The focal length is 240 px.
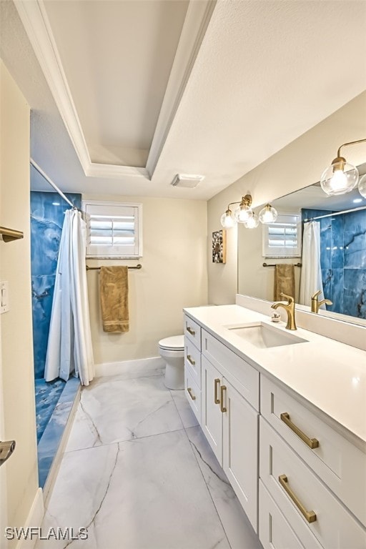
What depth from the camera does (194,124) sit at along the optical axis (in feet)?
4.42

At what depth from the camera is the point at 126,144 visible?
6.87ft

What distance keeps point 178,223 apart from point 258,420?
2.29 meters

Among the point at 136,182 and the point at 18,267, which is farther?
the point at 136,182

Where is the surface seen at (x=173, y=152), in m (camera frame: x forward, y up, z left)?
(1.67, 0.86, 0.07)

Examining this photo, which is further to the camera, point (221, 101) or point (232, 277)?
point (232, 277)

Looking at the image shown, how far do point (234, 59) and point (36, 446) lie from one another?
6.57 ft

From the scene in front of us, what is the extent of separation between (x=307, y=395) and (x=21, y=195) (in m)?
1.40

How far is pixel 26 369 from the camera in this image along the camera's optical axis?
111 centimetres

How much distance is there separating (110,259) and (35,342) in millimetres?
1170

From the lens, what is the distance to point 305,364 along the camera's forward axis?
948 mm

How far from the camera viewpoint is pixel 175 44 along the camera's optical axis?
1.14m

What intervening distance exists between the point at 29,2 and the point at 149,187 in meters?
1.64

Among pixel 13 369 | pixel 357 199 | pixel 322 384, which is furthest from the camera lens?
pixel 357 199

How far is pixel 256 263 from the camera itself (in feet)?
6.56

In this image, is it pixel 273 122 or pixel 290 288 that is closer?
pixel 273 122

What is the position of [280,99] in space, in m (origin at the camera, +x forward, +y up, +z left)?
(1.15, 0.86, -0.48)

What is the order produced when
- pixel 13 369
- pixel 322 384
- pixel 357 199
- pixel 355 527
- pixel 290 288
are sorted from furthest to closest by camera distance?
pixel 290 288, pixel 357 199, pixel 13 369, pixel 322 384, pixel 355 527

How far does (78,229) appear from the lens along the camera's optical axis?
235 cm

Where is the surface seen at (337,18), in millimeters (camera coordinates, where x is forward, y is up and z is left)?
(793, 864, -522)

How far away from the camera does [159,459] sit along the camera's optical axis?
1553mm

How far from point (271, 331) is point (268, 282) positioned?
45cm

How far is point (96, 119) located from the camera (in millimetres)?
1721
